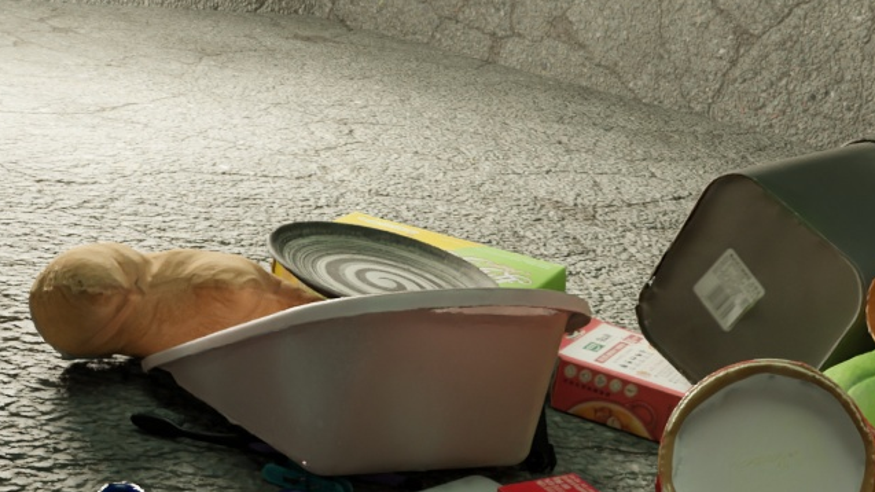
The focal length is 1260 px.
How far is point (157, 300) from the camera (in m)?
0.846
